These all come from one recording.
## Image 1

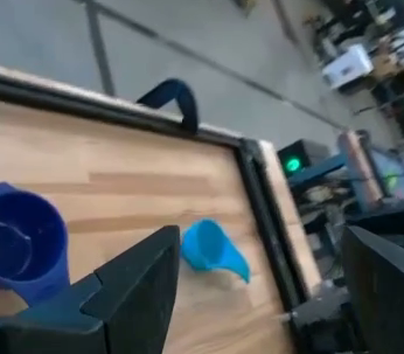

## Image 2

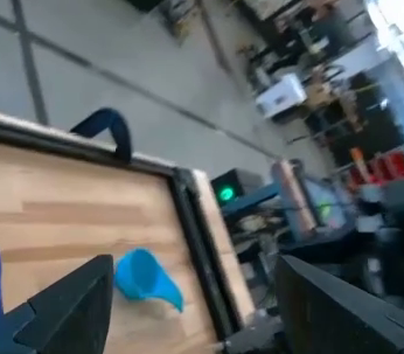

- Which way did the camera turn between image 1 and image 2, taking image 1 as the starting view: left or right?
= right
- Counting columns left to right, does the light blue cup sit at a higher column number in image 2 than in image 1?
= no
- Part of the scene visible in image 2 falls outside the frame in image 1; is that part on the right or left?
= right
